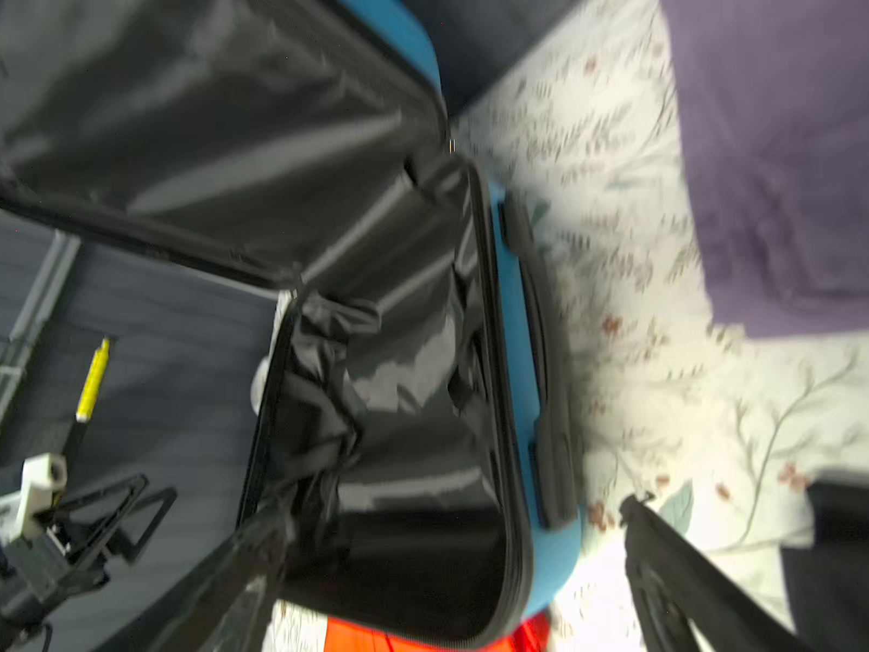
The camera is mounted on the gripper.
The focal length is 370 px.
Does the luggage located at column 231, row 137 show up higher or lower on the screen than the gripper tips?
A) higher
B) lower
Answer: A
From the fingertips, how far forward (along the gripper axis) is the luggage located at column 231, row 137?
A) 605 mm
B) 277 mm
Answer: B
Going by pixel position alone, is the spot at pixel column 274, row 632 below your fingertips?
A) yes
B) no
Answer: A
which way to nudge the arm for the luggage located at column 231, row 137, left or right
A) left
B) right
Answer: A
